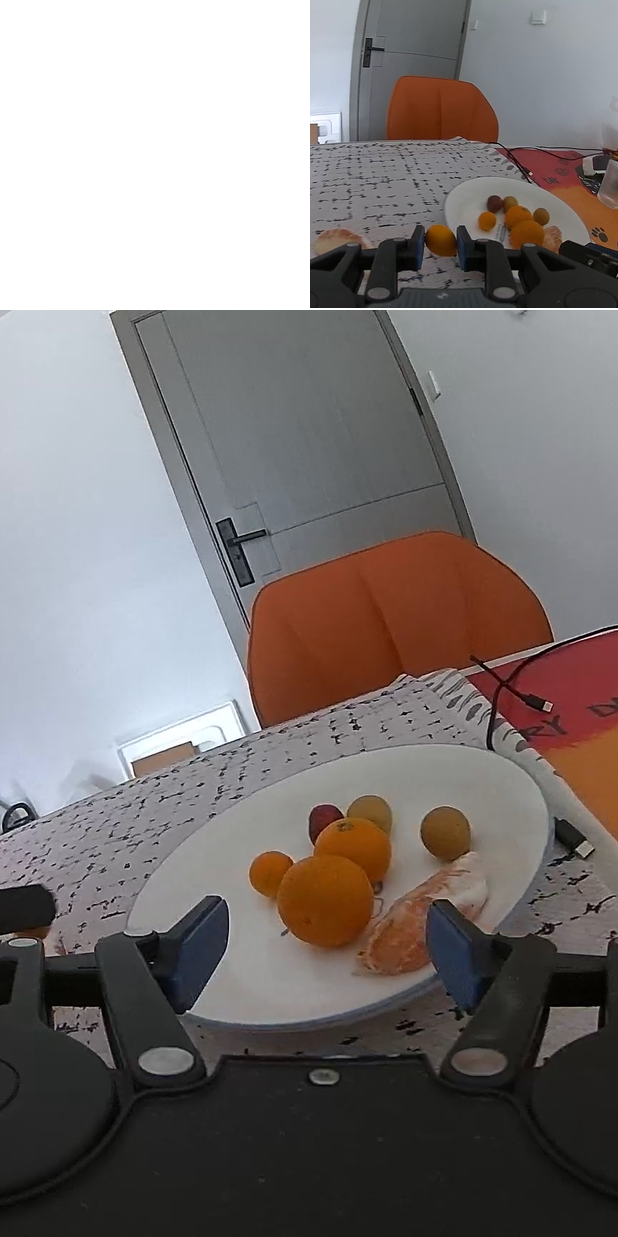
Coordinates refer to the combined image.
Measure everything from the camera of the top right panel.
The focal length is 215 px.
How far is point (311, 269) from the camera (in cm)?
6.9
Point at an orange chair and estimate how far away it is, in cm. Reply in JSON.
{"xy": [440, 108], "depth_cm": 81.8}
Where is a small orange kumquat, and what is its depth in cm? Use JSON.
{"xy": [440, 241], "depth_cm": 13.1}
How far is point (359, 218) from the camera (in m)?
0.265
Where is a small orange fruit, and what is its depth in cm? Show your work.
Pixel: (487, 221)
Endpoints: (482, 230), (491, 212)
Span in pixels = √((491 − 482)² + (230 − 212)²) = 20 px
Actual span ≈ 2.6 cm
Depth = focal length × actual span ÷ span in pixels = 215 × 2.6 ÷ 20 = 27.9 cm
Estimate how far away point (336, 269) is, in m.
0.068
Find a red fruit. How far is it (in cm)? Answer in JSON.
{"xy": [494, 202], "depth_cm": 30.5}
